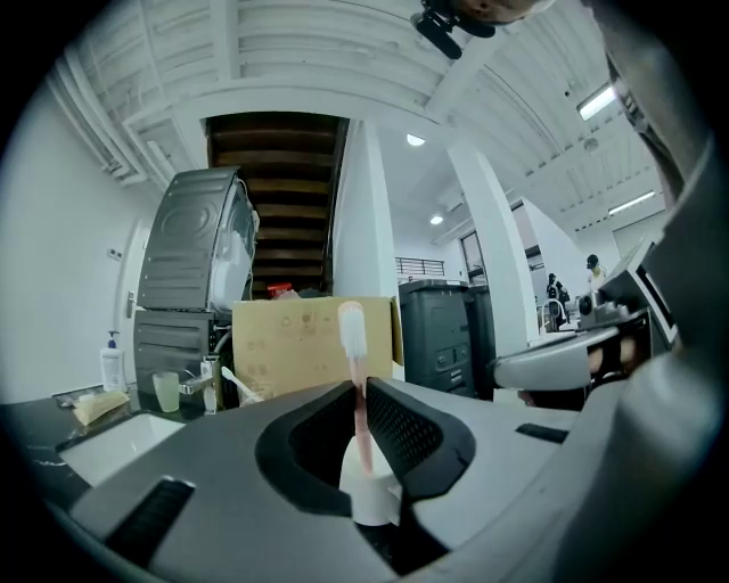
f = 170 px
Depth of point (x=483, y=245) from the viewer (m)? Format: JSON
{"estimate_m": 1.081}
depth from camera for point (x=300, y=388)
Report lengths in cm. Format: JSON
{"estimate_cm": 46.2}
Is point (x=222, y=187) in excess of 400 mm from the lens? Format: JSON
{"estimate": true}
